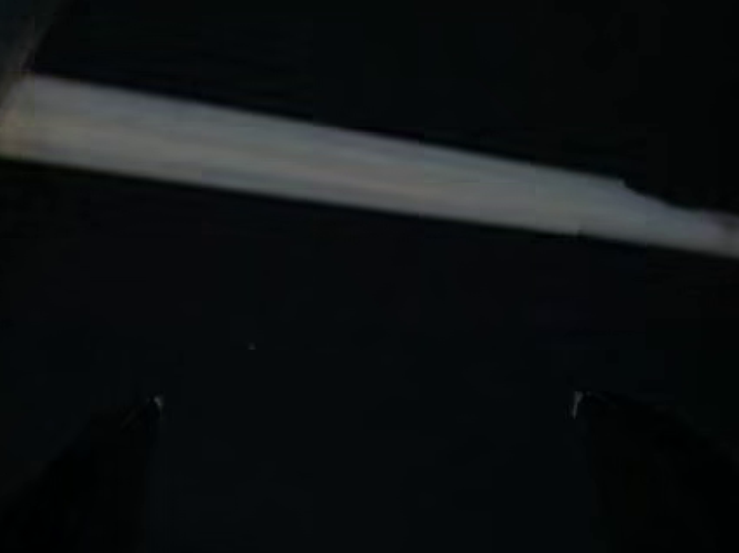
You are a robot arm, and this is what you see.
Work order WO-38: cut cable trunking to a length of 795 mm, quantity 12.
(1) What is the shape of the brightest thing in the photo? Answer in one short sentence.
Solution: It is a long, narrow band with mostly straight edges.
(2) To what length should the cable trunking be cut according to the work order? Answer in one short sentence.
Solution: The cable trunking should be cut to 795 mm.
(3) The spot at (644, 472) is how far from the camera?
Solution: ~0.094 meters.
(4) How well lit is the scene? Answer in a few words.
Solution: Very dimly lit, mostly black
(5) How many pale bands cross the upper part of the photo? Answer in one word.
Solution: One
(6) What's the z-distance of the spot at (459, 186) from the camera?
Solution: ~0.343 meters.
